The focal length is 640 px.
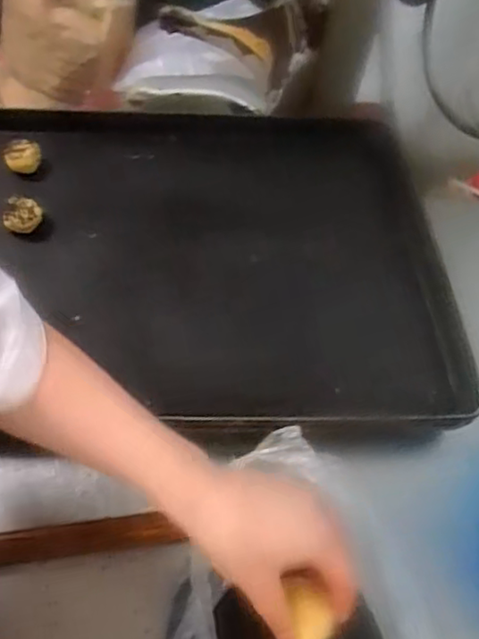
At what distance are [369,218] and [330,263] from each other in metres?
0.073

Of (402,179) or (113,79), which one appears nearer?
(402,179)

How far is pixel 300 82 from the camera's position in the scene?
106.1cm

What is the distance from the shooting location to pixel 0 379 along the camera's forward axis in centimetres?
33.1

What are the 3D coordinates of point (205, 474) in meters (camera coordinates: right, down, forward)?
(-0.022, 0.093, 0.390)

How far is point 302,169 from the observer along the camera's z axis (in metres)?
0.753

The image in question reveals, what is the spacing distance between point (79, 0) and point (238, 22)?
0.380 meters

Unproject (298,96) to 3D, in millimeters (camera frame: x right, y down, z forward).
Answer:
(95, -377, 1080)

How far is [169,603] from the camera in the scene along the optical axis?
0.547 m

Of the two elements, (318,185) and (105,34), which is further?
(105,34)

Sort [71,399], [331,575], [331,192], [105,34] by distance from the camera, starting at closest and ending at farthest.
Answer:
[71,399]
[331,575]
[331,192]
[105,34]

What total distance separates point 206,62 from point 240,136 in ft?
1.927

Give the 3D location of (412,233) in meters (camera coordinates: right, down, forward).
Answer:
(0.186, -0.097, 0.734)

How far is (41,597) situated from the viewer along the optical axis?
531 mm

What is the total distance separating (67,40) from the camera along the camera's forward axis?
1.276 metres

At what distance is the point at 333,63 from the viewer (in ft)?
3.325

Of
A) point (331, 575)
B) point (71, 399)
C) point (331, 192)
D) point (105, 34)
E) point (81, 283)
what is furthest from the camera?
point (105, 34)

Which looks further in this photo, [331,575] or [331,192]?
[331,192]

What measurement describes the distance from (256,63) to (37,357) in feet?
3.274

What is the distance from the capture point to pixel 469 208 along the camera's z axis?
90.1 cm

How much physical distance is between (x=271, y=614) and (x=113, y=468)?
0.149 meters

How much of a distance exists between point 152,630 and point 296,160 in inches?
20.36

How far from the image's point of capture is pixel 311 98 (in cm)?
106.8
